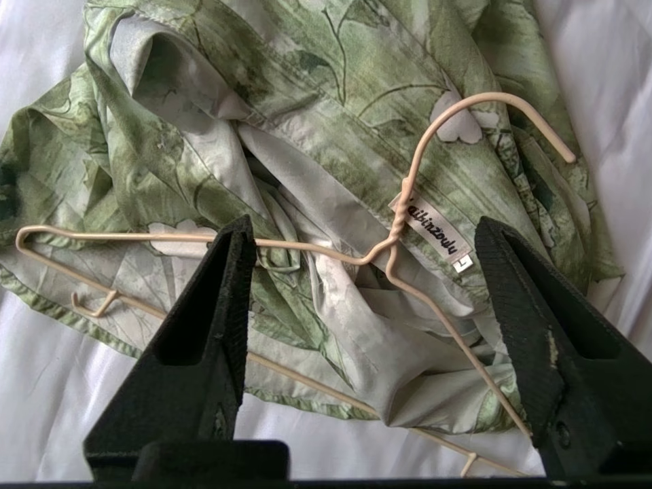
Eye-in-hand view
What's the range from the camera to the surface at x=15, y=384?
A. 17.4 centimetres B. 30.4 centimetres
B.
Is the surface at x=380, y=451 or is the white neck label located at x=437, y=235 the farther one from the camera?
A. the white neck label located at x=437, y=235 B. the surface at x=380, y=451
B.
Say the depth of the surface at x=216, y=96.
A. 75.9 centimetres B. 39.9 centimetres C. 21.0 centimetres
C.
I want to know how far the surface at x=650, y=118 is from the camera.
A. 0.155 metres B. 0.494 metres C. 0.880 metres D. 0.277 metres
D.
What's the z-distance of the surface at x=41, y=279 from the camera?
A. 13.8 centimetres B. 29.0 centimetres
B.
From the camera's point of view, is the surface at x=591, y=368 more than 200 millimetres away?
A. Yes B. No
B.
